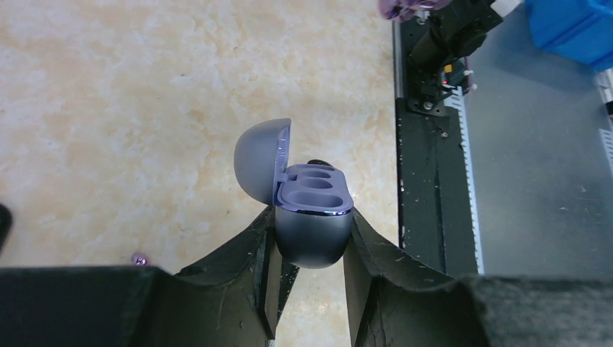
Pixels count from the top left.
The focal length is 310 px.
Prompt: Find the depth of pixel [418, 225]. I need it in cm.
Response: 42.6

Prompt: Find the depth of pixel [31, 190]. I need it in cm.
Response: 30.1

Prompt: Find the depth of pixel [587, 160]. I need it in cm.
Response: 58.6

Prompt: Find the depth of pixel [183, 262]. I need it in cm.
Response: 32.4

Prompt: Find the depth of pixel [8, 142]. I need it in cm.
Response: 30.8

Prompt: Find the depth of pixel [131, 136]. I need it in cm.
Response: 34.6

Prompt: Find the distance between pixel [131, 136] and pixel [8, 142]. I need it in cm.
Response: 10.8

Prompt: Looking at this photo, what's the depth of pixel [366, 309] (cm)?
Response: 8.7

